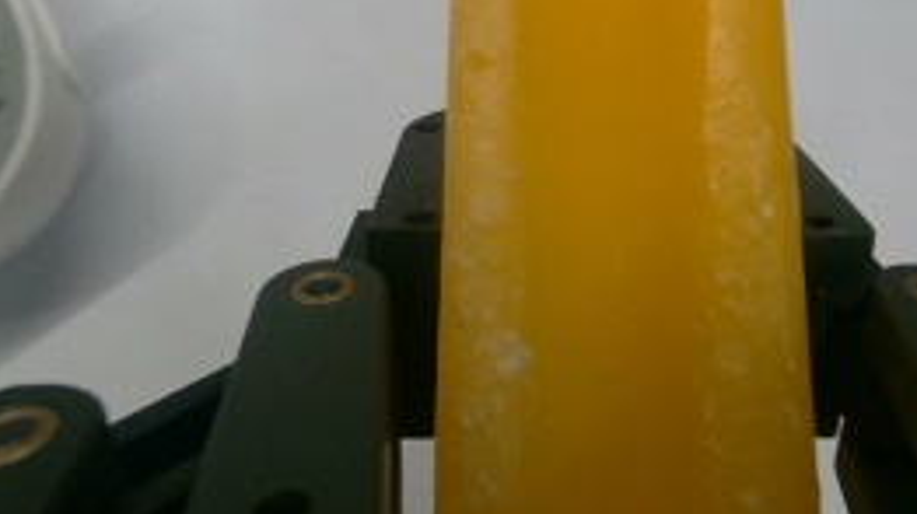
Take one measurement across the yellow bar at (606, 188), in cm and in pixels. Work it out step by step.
True span ≈ 3.4 cm
Opposite edges: (449, 188), (796, 188)
Apparent span = 796 − 449 = 347 px
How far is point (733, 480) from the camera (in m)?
0.07
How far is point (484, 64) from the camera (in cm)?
7.6
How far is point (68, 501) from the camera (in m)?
0.05
